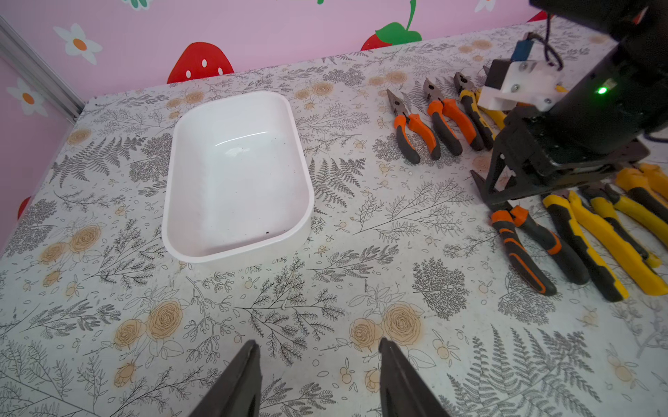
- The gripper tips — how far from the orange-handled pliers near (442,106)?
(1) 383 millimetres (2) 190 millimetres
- 1
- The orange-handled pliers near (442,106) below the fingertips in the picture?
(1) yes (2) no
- 2
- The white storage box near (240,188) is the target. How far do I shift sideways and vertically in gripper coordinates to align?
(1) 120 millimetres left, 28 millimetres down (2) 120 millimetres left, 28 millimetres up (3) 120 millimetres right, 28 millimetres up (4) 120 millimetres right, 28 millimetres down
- 1
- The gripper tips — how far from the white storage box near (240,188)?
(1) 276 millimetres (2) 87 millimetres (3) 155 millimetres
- 1
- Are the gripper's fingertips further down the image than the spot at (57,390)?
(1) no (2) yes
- 1
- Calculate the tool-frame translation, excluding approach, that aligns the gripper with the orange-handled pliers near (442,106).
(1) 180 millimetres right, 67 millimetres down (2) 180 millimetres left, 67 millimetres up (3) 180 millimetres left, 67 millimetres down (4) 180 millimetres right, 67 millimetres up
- 4
